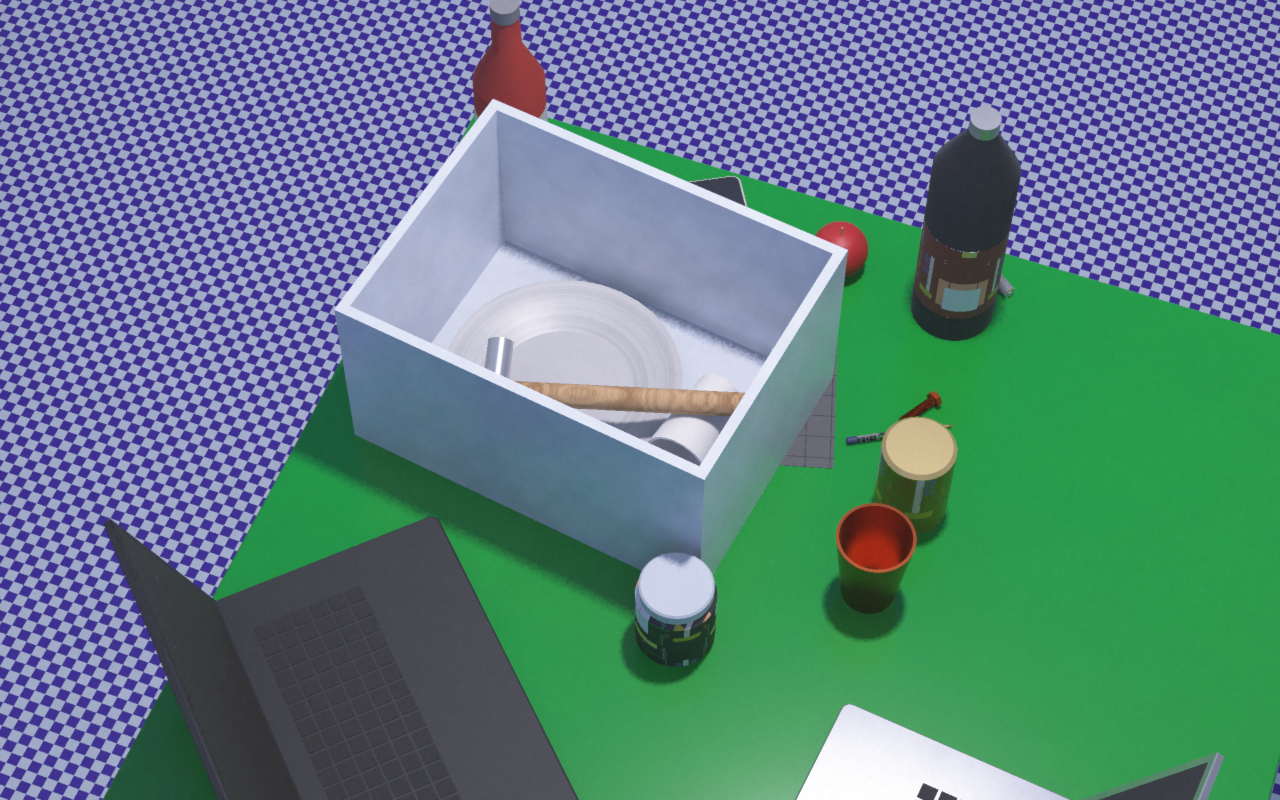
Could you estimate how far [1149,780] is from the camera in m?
2.27

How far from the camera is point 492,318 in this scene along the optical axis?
266.9cm

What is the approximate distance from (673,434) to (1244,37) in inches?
75.06

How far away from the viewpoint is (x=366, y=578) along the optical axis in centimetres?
250.4

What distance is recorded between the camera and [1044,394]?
8.671 ft

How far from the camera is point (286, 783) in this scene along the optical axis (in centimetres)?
235.3

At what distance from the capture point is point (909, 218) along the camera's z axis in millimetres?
3869

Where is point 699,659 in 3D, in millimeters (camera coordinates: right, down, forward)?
(58, 252, 2462)

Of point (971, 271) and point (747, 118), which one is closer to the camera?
point (971, 271)

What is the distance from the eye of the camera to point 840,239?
2684mm

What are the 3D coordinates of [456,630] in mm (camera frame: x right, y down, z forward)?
(-179, 224, 2472)

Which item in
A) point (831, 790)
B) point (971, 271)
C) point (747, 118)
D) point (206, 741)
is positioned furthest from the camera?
point (747, 118)

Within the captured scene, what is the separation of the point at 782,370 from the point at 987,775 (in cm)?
42.8

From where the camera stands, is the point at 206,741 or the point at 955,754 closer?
the point at 206,741

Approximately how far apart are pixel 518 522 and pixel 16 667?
116.5 centimetres

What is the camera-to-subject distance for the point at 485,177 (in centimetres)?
261.6

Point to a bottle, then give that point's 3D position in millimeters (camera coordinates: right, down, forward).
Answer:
(965, 230), at (323, -168, 2523)

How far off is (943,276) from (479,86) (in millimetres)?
516

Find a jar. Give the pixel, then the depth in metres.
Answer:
(675, 609), 2.388 metres
